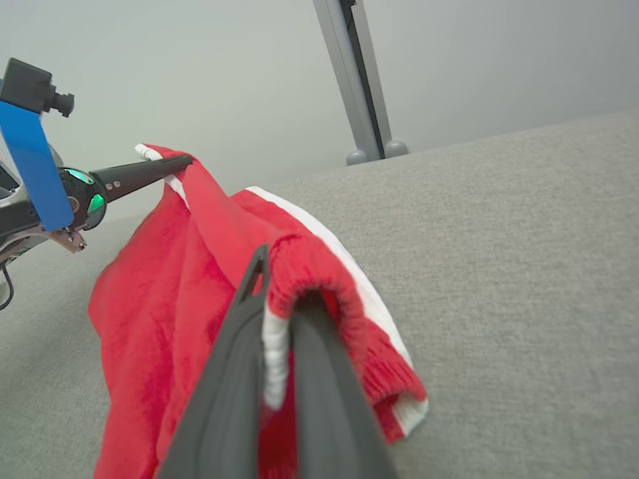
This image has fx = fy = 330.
Q: What distance is pixel [426, 244] from the camera at? No need to be exact. Write numbers in words.
A: twenty-one centimetres
Q: Distance of pixel [63, 265] relative to pixel [426, 244]? No need to be exact. Write numbers in words.
A: forty-two centimetres
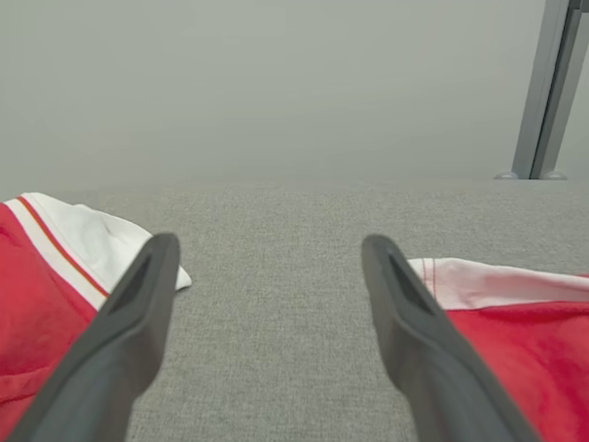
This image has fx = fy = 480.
Q: What distance is pixel [329, 227] from the camera at? No need to be exact. Write numbers in words.
A: thirty-six centimetres
Q: Distance of pixel [318, 36] relative to pixel [171, 153]? No need to be exact. Write numbers in words.
A: thirty centimetres
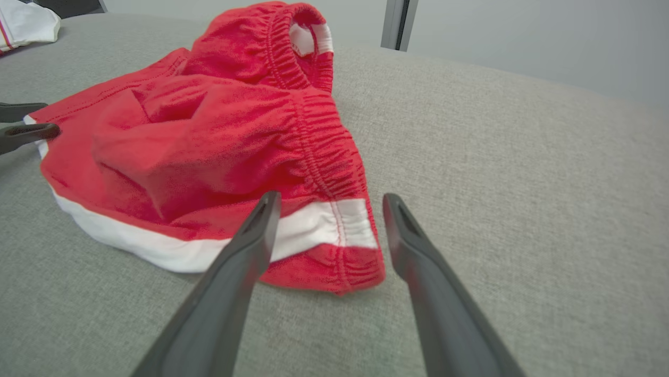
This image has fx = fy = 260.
Q: What distance is pixel [164, 117] from the camera at? No need to be exact. Write numbers in words.
A: fourteen centimetres
Q: Distance of pixel [141, 309] relative to pixel [164, 117]? No need to be exact. Write numbers in words.
A: ten centimetres
